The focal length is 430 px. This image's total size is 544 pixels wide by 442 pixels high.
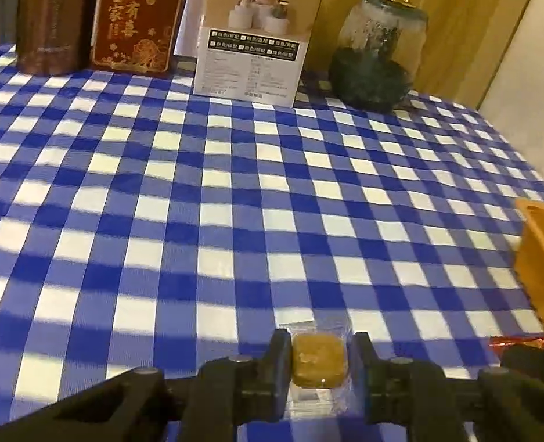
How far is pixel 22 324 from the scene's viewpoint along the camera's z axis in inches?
9.24

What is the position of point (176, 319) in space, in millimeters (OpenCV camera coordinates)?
(-63, 63, 272)

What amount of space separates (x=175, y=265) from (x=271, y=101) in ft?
1.004

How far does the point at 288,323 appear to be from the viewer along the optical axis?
289mm

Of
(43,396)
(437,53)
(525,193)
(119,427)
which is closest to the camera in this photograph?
(119,427)

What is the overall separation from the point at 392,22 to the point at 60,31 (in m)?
0.428

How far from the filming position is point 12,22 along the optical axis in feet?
2.139

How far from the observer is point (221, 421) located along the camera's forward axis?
0.073 m

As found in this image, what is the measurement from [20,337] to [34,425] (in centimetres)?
20.1

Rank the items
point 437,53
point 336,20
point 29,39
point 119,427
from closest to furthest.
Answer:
point 119,427 → point 29,39 → point 336,20 → point 437,53

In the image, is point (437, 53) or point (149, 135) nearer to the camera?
point (149, 135)

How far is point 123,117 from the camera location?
448 mm

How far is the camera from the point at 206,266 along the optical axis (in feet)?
1.033

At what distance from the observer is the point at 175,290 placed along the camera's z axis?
0.290 m

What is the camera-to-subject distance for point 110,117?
17.40 inches

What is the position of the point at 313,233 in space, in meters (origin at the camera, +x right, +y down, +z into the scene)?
(0.035, 0.010, 0.367)

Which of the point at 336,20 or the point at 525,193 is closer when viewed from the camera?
the point at 525,193

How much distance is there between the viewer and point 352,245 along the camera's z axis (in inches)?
14.42

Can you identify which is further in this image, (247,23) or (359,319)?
(247,23)

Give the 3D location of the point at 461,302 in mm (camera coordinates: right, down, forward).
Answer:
(158, 68, 336)

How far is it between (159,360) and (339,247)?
0.181 meters

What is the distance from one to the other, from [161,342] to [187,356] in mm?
19

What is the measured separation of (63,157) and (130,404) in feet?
1.152
